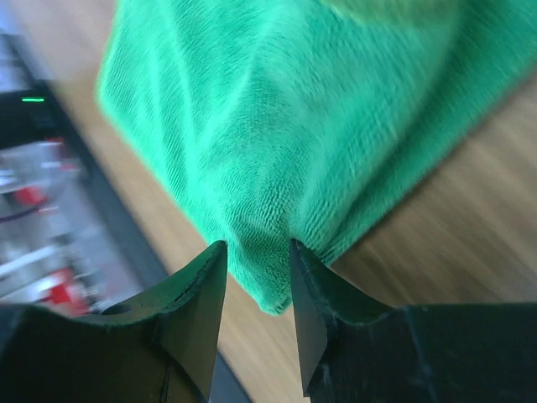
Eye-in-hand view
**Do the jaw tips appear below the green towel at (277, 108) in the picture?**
Yes

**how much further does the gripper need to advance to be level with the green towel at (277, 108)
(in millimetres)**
About 25 mm

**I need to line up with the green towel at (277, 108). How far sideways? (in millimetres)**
Right by 8 mm

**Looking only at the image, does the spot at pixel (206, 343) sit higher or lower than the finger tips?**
Lower

